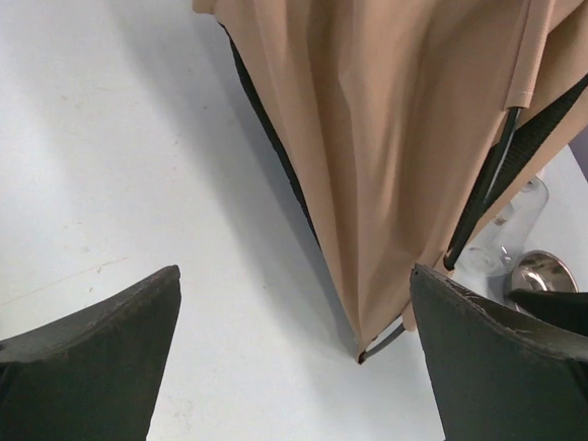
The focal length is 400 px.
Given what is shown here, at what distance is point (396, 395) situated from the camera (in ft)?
1.437

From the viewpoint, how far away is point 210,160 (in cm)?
44.7

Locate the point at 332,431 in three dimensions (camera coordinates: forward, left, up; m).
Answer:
(0.404, -0.040, -0.219)

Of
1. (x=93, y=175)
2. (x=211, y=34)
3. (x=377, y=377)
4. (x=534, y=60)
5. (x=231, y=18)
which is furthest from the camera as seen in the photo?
(x=211, y=34)

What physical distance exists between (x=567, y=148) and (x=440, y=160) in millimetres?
530

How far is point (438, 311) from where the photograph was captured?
119mm

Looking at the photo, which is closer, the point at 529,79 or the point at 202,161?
the point at 529,79

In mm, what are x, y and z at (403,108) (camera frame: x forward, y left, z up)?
(285, -79, 80)

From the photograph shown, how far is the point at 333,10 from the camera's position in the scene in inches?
11.51

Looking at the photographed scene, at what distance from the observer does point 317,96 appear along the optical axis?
0.325 metres

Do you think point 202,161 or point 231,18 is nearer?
point 231,18

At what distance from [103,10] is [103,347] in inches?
19.24

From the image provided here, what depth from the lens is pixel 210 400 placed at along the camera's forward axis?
376 mm

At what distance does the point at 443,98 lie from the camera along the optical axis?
0.911 feet

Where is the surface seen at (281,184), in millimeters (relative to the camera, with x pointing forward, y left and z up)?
(467, 15, 43)

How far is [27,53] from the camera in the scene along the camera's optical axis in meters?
0.416

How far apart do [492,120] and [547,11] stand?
59 mm

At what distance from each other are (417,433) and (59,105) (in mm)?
522

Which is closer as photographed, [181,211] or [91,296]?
[91,296]

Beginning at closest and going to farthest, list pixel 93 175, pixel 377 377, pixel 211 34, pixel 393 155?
pixel 393 155 → pixel 93 175 → pixel 377 377 → pixel 211 34

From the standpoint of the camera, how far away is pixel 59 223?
1.242 ft

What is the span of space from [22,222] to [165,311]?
317mm

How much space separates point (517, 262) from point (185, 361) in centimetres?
43.3
